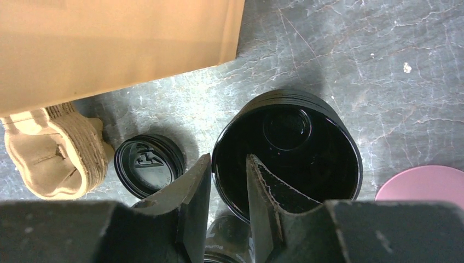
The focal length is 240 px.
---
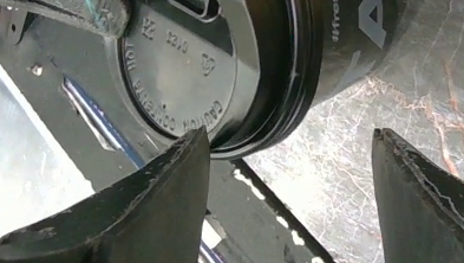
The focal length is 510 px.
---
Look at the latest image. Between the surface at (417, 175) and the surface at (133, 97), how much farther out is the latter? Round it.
8 centimeters.
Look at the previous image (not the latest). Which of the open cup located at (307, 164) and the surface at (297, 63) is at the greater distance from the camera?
The surface at (297, 63).
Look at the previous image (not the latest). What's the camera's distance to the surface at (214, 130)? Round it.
30 centimeters.
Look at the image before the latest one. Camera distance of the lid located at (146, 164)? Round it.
31 centimeters.
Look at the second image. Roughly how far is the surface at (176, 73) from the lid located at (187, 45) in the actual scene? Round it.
1 centimeter.
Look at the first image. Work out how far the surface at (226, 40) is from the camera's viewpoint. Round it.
22 centimeters.
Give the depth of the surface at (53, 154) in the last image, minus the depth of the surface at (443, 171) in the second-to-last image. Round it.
18 centimeters.
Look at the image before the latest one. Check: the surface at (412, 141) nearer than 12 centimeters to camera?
Nope.
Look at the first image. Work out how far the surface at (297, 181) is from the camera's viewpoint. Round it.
18 centimeters.
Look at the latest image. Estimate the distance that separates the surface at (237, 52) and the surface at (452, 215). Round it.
7 centimeters.
